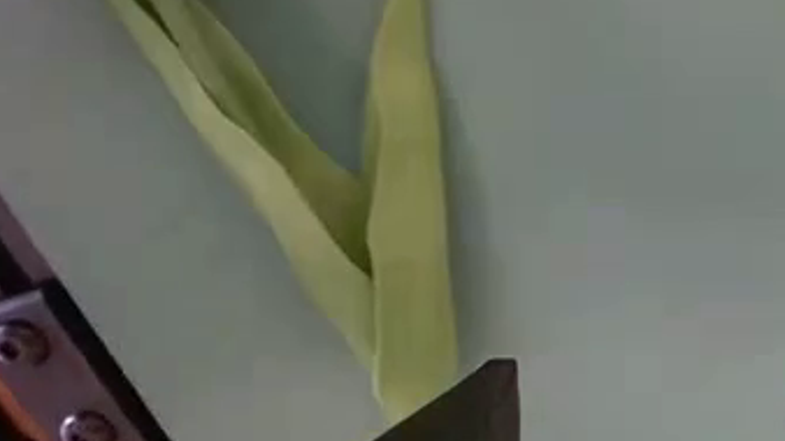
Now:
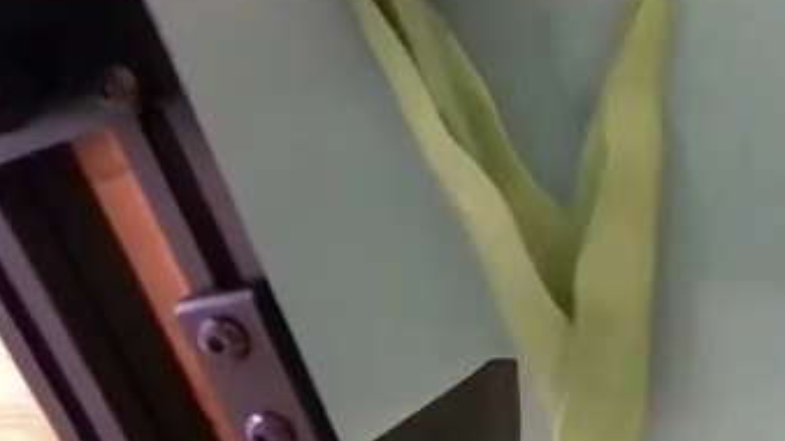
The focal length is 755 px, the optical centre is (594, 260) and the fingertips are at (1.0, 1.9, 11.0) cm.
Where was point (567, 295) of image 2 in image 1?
[364, 255]
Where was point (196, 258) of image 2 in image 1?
out of view
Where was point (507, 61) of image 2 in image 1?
[273, 38]
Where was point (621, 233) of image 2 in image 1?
[409, 194]
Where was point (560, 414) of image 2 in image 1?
[376, 370]
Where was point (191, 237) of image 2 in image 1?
out of view
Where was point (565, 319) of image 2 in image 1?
[365, 278]
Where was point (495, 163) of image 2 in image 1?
[274, 137]
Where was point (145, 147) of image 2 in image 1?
out of view
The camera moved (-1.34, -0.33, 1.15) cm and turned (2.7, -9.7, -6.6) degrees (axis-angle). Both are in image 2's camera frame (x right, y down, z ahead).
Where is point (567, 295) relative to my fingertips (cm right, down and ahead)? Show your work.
In image 1: (364, 255)
Lens distortion: small
Corrected for the turn = (364, 255) rotated by (-2.7, 9.7, 6.6) degrees = (498, 272)
Shift in x = 498 - 567 = -69 px
Pixels from centre = 498 - 594 = -96 px
Depth = (focal length × move right - pixels from centre × move ahead) / shift = (755 × (-1.34) - (-96) × 1.15) / (-69) = (-1011.7 - (-110.4)) / (-69) = -901.3 / (-69) = 13.1 cm
Right of the camera = (x - centre x) × depth / focal length = (567 - 594) × 13.1 / 755 = -0.5 cm
Down from the camera = (y - centre y) × depth / focal length = (295 - 260) × 13.1 / 755 = 0.6 cm
Offset = (right, down, depth) - fingertips = (-0.5, 0.6, 13.1) - (1.0, 1.9, 11.0) = (-1.5, -1.3, 2.1) cm
Is that point where the fingertips would close? no
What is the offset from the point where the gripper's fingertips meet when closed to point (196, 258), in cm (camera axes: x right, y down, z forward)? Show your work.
In image 1: out of view, so can't triangulate
Depth ≈ 14.0 cm
Right of the camera = (x - centre x) × depth / focal length = (196 - 594) × 14.0 / 755 = -7.4 cm
Down from the camera = (y - centre y) × depth / focal length = (258 - 260) × 14.0 / 755 = 0.0 cm
Offset = (right, down, depth) - fingertips = (-7.4, 0.0, 14.0) - (1.0, 1.9, 11.0) = (-8.4, -1.9, 3.0) cm
Is that point where the fingertips would close? no
